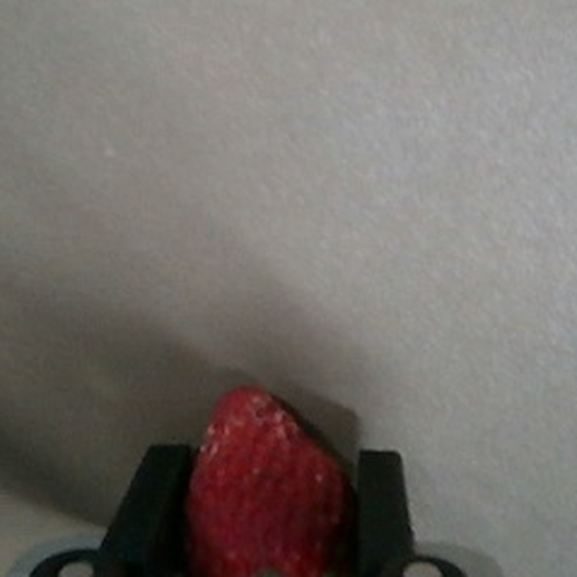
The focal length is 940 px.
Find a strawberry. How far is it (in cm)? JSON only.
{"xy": [271, 500], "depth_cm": 13.8}
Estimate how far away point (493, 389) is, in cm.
16.2
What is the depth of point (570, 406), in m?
0.165
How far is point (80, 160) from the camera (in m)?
0.148
